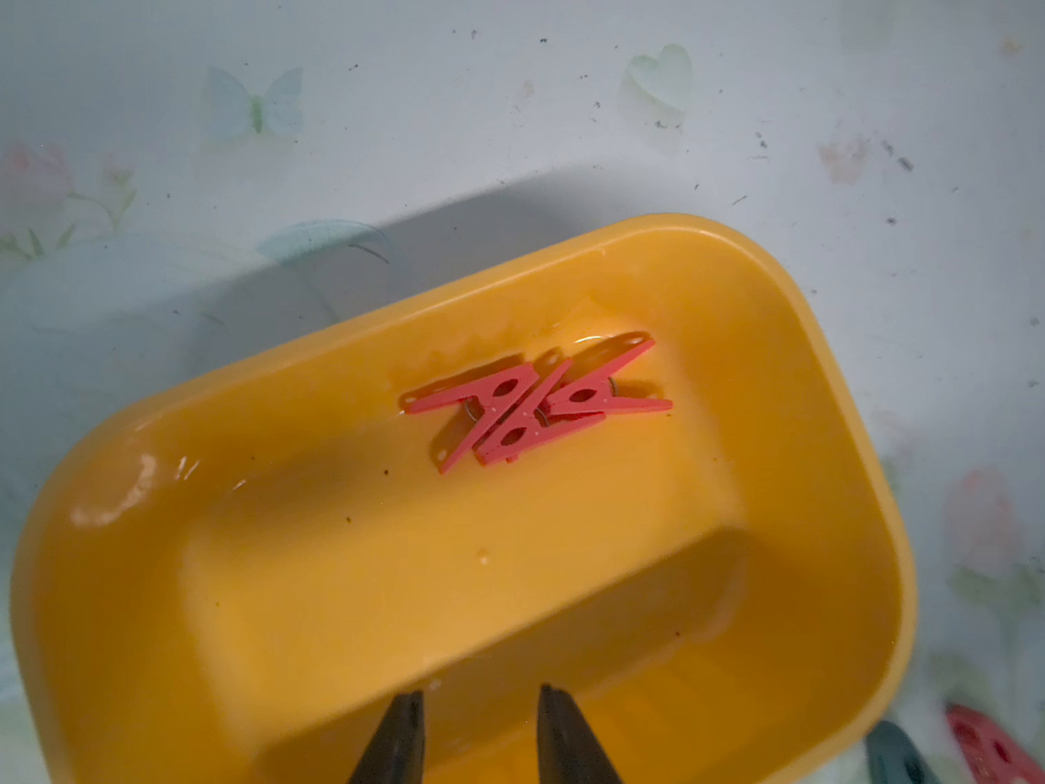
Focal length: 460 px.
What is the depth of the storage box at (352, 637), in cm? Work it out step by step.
Real size ≈ 24.5 cm
Edges: (43, 749), (873, 449)
Size in the image = √((873 − 43)² + (749 − 449)²) = 883 px
Distance = focal length × real size ÷ size in the image = 460 × 24.5 ÷ 883 = 12.8 cm
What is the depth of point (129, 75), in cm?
19.6
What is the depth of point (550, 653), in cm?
19.0
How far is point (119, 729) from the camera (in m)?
0.129
